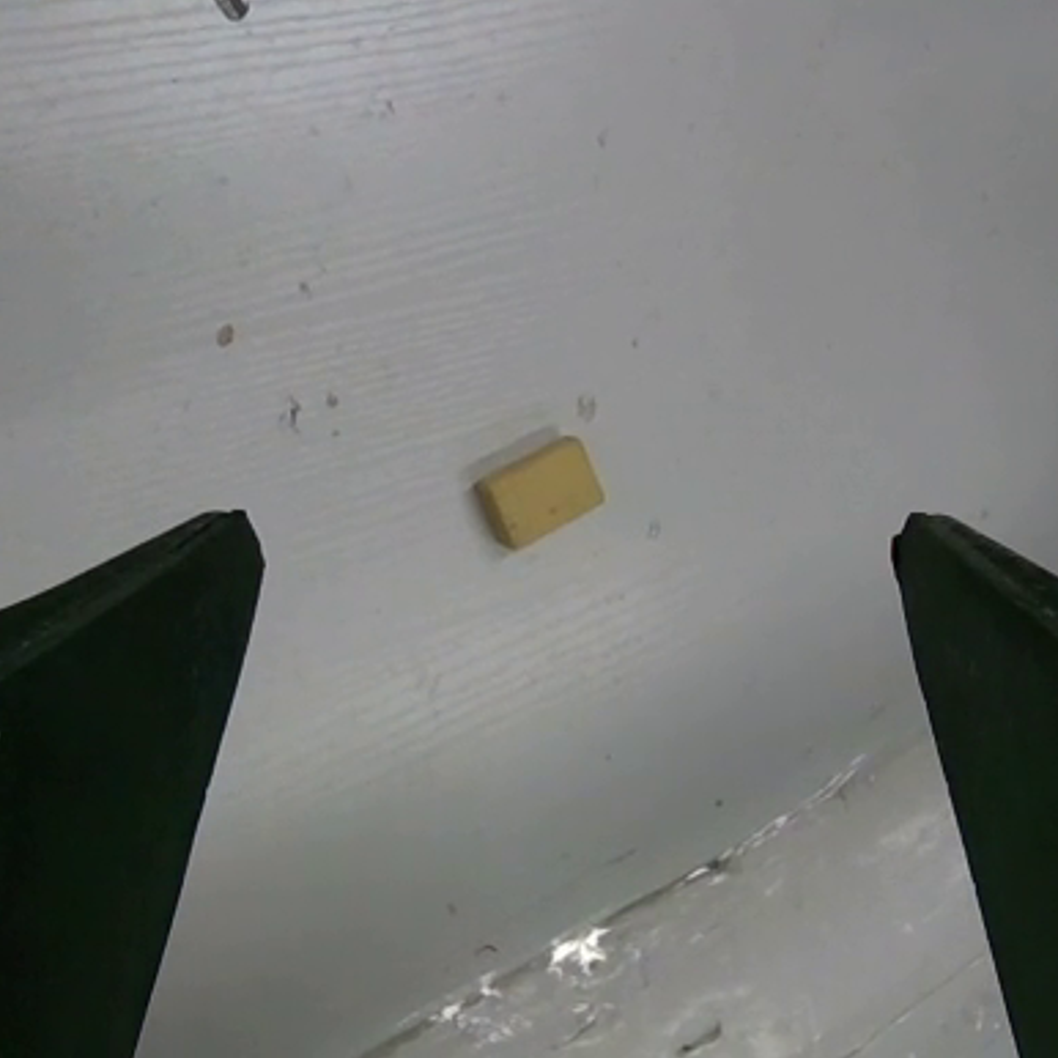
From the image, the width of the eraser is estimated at 2.4 centimetres.
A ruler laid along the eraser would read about 3.5 centimetres.
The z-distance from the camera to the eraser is 31.5 centimetres.
